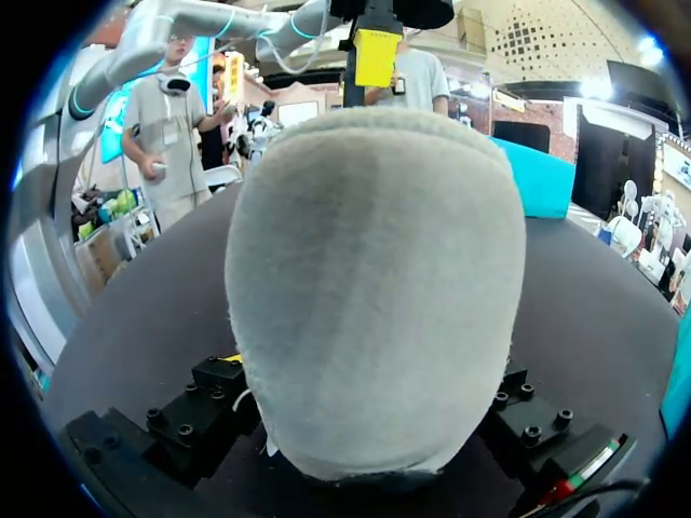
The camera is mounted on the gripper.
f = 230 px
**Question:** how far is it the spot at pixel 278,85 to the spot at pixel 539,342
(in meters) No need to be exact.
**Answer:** 7.18 meters

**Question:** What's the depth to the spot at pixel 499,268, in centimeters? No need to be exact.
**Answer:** 4 centimeters

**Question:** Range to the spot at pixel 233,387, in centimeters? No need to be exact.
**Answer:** 6 centimeters

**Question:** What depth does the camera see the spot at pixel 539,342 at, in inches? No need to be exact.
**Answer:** 5 inches

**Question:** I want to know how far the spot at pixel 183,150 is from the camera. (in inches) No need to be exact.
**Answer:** 25 inches

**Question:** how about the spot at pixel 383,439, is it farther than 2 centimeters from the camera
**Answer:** yes

